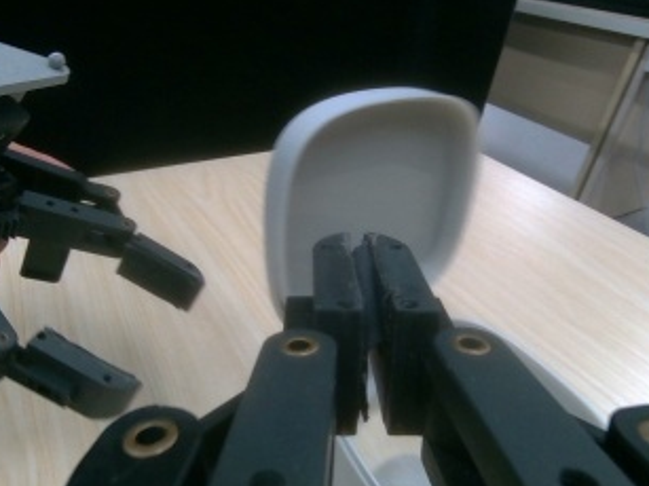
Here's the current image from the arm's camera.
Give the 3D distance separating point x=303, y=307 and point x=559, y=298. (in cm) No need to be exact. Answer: 32 centimetres
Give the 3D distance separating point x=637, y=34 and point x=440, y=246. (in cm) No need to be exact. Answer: 153 centimetres
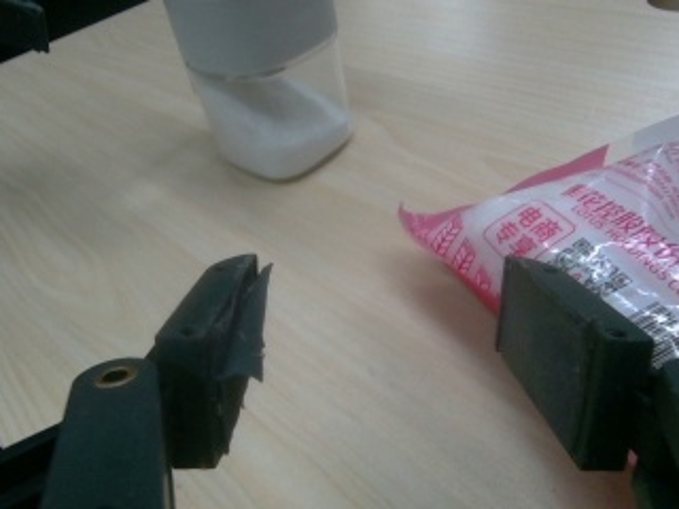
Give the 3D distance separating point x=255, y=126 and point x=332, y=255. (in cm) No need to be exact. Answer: 8 centimetres
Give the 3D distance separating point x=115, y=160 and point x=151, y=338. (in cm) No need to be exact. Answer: 17 centimetres
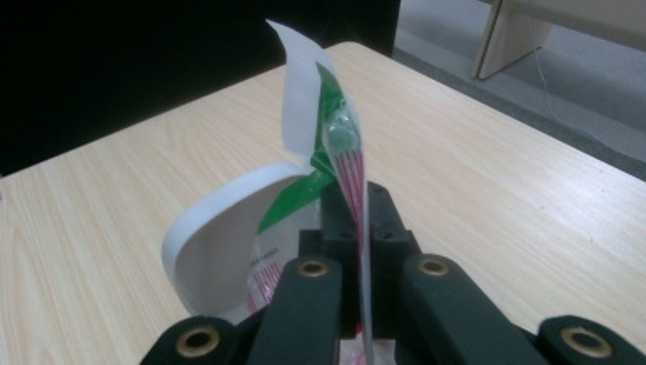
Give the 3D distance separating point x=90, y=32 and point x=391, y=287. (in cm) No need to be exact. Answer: 94 centimetres
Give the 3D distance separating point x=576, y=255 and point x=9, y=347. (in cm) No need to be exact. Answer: 47 centimetres
